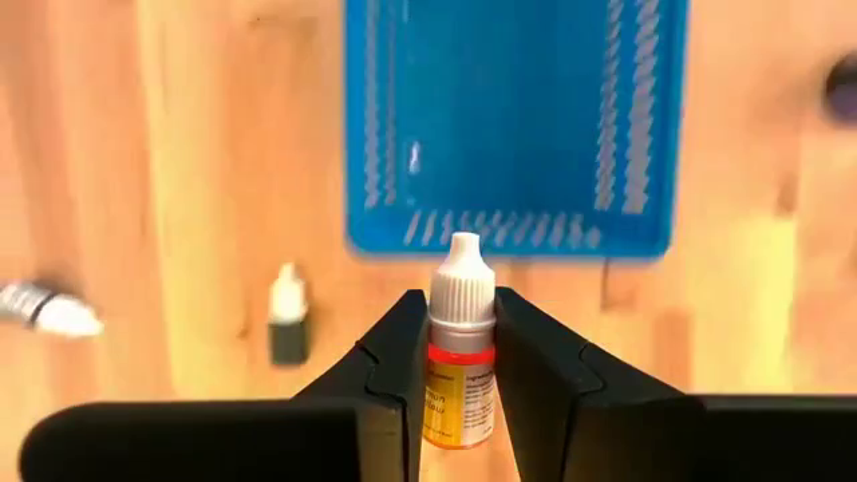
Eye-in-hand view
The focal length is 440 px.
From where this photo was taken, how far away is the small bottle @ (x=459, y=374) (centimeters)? ~9.3 centimeters
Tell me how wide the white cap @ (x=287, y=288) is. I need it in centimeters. ~1.5 centimeters
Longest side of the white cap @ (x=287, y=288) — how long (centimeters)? ~2.9 centimeters
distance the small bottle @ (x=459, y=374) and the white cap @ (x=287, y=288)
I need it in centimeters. ~13.4 centimeters
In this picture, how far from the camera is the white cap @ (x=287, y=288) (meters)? ~0.205 meters
